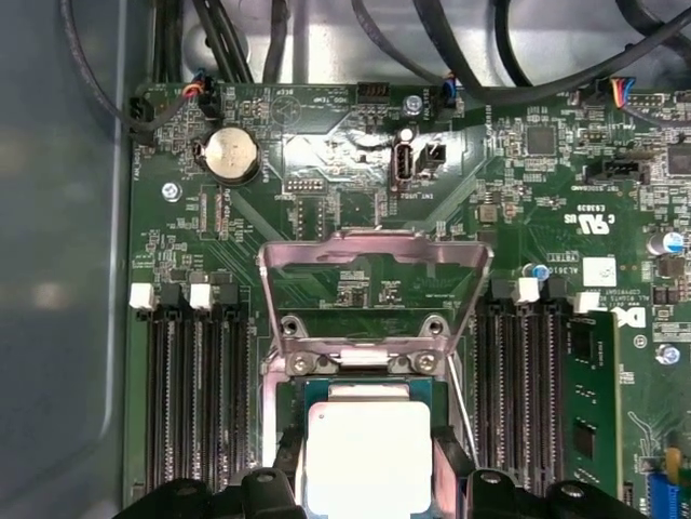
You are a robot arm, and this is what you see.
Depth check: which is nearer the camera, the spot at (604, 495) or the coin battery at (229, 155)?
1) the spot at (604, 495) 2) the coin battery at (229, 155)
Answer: 1)
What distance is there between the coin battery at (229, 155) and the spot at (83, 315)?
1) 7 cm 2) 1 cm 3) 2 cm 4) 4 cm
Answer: 1)
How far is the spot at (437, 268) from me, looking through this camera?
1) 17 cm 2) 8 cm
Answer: 1)
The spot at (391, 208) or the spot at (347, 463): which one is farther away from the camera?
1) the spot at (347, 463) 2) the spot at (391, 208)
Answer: 2)
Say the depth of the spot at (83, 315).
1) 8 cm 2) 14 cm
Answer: 2)
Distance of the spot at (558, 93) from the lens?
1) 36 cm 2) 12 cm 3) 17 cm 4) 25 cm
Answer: 3)
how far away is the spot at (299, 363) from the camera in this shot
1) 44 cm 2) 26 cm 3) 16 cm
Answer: 3)
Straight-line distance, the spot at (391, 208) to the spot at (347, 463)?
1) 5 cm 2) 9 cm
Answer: 2)
